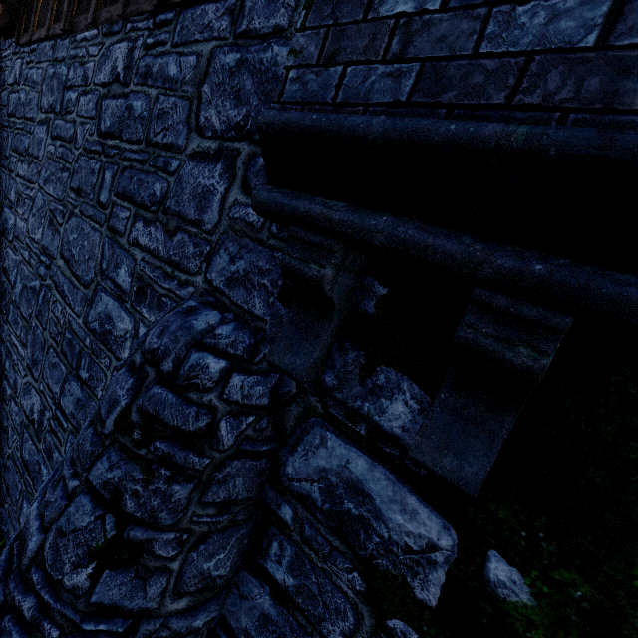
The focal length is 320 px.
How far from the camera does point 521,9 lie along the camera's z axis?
113cm

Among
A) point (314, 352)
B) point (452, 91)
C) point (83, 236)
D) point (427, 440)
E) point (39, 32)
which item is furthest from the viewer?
point (39, 32)

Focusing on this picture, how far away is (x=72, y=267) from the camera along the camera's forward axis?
4.41 meters

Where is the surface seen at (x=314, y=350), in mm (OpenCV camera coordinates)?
(-26, 185, 1877)

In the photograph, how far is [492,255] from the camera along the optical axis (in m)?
1.17

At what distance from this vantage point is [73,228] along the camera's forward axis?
14.7 feet

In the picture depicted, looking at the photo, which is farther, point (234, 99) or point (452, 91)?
point (234, 99)

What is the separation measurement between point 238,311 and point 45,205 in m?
4.96

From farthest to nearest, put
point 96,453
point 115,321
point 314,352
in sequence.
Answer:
point 115,321, point 96,453, point 314,352

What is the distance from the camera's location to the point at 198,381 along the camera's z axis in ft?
6.73

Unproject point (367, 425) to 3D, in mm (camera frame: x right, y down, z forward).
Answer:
(283, 622, 1868)

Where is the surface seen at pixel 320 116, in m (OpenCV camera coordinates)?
(0.01, -0.95, 1.49)

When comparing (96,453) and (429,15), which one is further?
(96,453)

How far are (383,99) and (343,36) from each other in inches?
18.2

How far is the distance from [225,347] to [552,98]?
2050mm

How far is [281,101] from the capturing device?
1762mm

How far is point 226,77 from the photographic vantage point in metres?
2.80

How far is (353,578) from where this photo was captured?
1854 millimetres

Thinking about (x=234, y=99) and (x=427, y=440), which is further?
(x=234, y=99)

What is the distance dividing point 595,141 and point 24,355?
7213 millimetres

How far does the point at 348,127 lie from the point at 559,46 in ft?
2.48

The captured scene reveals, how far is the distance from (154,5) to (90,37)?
6.58 feet

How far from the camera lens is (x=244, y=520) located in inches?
87.4
